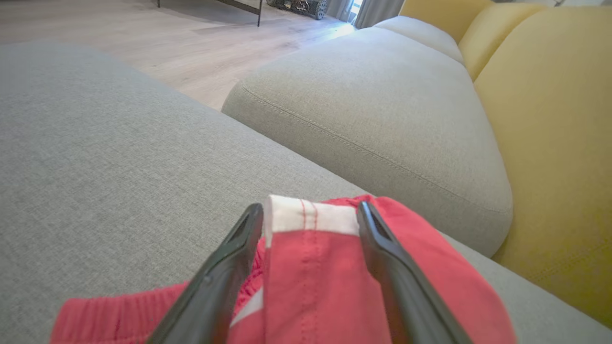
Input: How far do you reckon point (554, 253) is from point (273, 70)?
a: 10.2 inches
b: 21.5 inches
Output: b: 21.5 inches
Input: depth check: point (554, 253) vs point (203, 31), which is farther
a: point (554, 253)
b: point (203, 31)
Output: b: point (203, 31)
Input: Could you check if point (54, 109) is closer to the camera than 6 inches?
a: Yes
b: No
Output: b: No
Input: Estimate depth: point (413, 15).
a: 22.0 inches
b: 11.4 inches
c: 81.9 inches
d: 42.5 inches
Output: c: 81.9 inches
